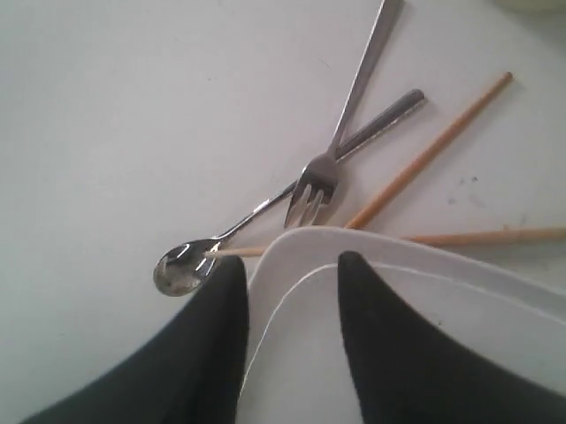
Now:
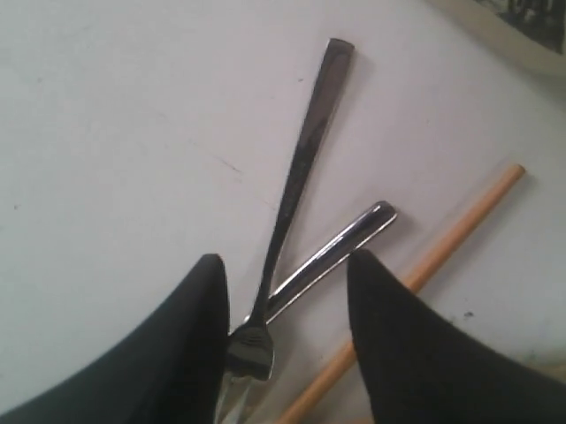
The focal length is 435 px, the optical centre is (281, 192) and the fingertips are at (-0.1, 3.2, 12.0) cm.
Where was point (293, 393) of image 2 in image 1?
[348, 217]
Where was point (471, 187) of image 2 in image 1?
[476, 87]
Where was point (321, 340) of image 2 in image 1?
[368, 186]
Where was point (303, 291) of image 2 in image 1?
[362, 144]
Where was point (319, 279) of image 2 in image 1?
[373, 138]
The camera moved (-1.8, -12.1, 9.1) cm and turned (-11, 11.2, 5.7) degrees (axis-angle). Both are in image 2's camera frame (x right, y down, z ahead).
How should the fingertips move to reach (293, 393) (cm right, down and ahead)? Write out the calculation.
Match in image 1: (348, 217)
Lens distortion: small
With the camera's turn undone = (348, 217) rotated by (11, -11.2, -5.7) degrees = (260, 131)
Disparity in y = 131 - 393 = -262 px
Pixels from centre = 131 - 192 = -61 px
Depth = (focal length * move down - pixels from centre * move ahead) / disparity = (435 * (-12.1) - (-61) * 9.1) / (-262) = (-5263.5 - (-555.1)) / (-262) = -4708.4 / (-262) = 18.0 cm
Right of the camera = (x - centre x) * depth / focal length = (293 - 281) * 18.0 / 435 = 0.5 cm
Down from the camera = (y - centre y) * depth / focal length = (393 - 192) * 18.0 / 435 = 8.3 cm
Offset = (right, down, depth) - fingertips = (0.5, 8.3, 18.0) - (-0.1, 3.2, 12.0) = (0.6, 5.1, 6.0) cm
Is that point where the fingertips would close? no
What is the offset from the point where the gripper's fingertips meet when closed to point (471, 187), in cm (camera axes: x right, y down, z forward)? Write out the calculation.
Match in image 1: (476, 87)
Lens distortion: small
With the camera's turn undone = (476, 87) rotated by (11, -11.2, -5.7) degrees = (375, -12)
Disparity in y = -12 - 187 = -199 px
Pixels from centre = -12 - 192 = -204 px
Depth = (focal length * move down - pixels from centre * move ahead) / disparity = (435 * (-12.1) - (-204) * 9.1) / (-199) = (-5263.5 - (-1856.4)) / (-199) = -3407.1 / (-199) = 17.1 cm
Right of the camera = (x - centre x) * depth / focal length = (471 - 281) * 17.1 / 435 = 7.5 cm
Down from the camera = (y - centre y) * depth / focal length = (187 - 192) * 17.1 / 435 = -0.2 cm
Offset = (right, down, depth) - fingertips = (7.5, -0.2, 17.1) - (-0.1, 3.2, 12.0) = (7.6, -3.4, 5.1) cm
Is that point where the fingertips would close? no
